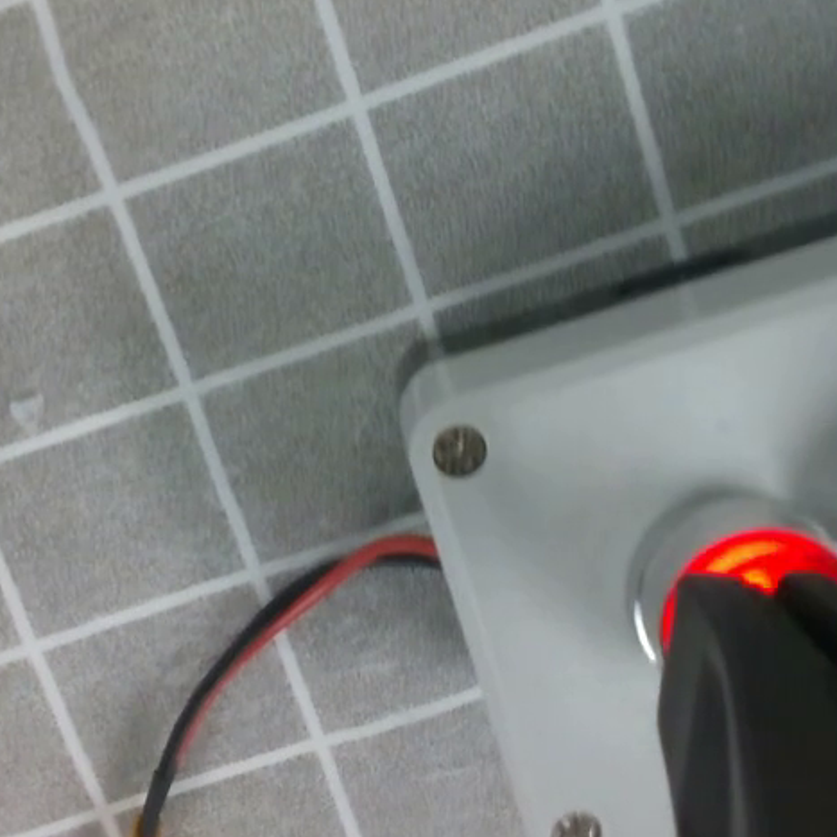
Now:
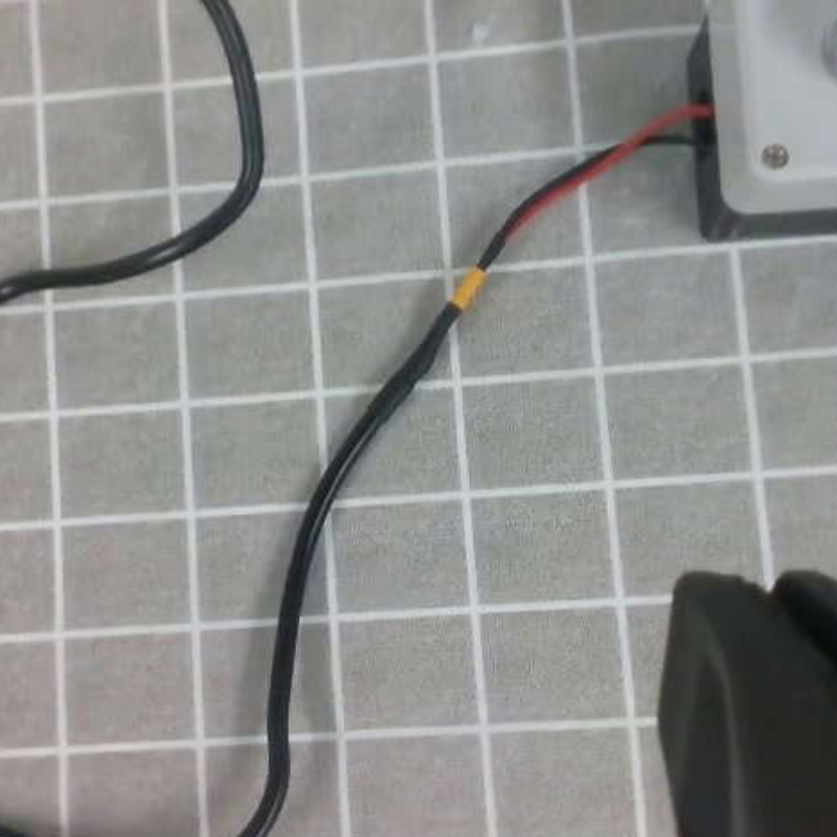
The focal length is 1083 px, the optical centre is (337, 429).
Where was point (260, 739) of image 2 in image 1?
out of view
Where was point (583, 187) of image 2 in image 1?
[280, 636]
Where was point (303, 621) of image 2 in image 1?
out of view
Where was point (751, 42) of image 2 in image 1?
[487, 623]
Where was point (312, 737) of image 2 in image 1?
out of view
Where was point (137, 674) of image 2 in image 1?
out of view
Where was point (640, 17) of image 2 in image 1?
[296, 322]
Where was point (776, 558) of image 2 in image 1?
out of view
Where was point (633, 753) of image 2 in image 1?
out of view
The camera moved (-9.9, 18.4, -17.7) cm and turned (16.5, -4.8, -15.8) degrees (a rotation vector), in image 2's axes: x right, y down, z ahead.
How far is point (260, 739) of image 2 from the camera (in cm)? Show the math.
Same point in image 1: out of view, so can't triangulate
Depth ≈ 37.0 cm
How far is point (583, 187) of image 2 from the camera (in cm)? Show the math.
Same point in image 1: (280, 636)
Lens distortion: small
Without the rotation = (280, 636) rotated by (-16.5, 4.8, 15.8) degrees = (264, 969)
Disparity in y = 969 - 187 = 782 px
Pixels from centre = 969 - 429 = 540 px
Depth = (focal length * move down - pixels from centre * move ahead) / disparity = (1083 * 18.4 - 540 * (-17.7)) / 782 = (19927.2 - (-9558)) / 782 = 29485.2 / 782 = 37.7 cm
